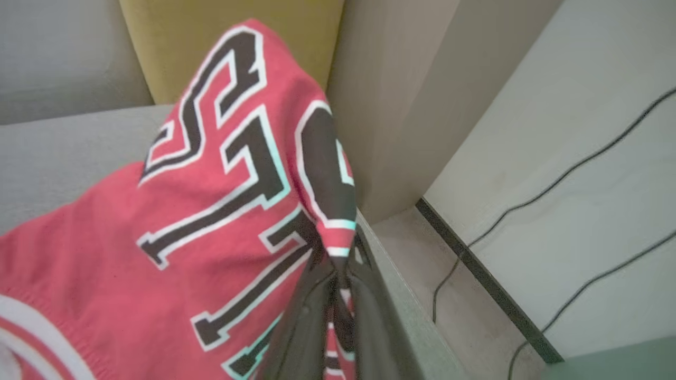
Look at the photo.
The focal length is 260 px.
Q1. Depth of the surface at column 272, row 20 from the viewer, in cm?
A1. 36 cm

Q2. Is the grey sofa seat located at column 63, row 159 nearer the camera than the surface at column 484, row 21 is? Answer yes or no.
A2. yes

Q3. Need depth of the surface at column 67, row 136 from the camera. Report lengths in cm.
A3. 25 cm

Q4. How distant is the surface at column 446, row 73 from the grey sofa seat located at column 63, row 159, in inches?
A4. 19 in

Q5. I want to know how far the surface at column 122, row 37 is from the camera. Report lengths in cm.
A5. 42 cm

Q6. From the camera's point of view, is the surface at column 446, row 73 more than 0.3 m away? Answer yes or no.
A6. yes

